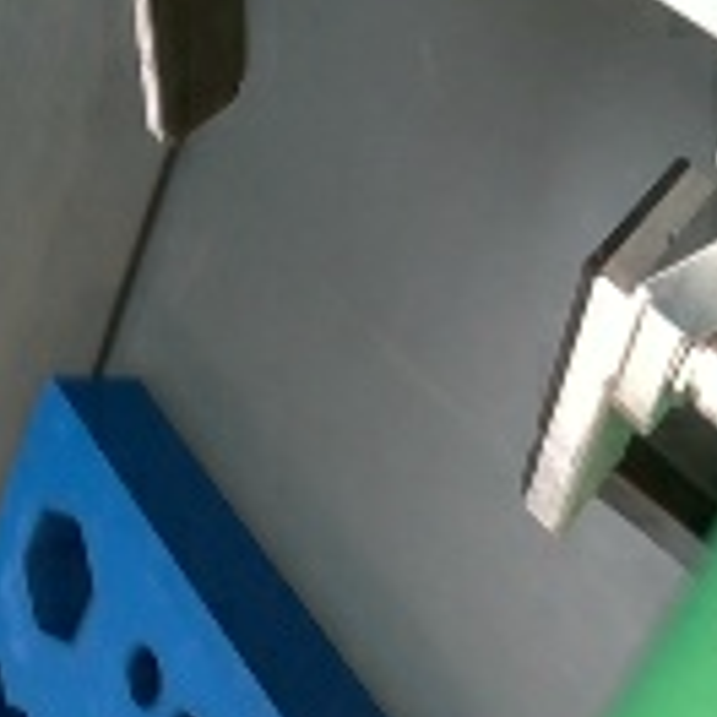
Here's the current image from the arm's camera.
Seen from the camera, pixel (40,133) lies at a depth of 35.3 cm.
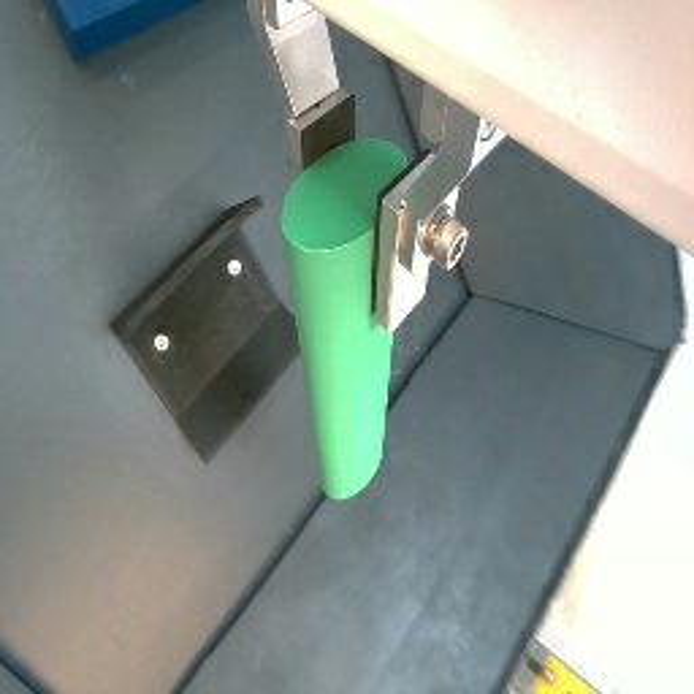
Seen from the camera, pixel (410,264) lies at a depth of 11.4 cm.
